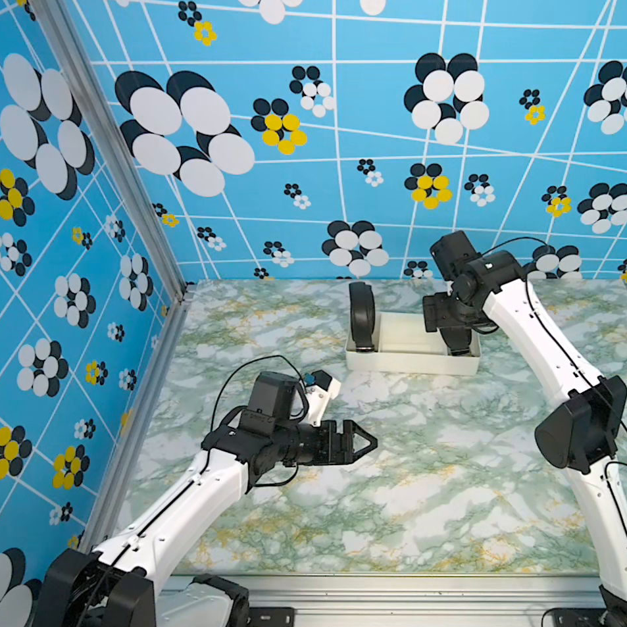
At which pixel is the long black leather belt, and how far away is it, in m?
(363, 303), 0.970 m
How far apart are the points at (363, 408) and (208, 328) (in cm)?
43.1
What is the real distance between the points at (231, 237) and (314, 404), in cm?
57.0
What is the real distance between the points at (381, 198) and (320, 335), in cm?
34.2
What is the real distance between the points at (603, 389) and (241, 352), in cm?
77.5
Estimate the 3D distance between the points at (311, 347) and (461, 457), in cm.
41.5
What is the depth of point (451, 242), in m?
0.762
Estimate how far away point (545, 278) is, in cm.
125.1
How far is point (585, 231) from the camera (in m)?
1.131
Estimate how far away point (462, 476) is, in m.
0.922
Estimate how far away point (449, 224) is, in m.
1.131
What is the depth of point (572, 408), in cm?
58.5
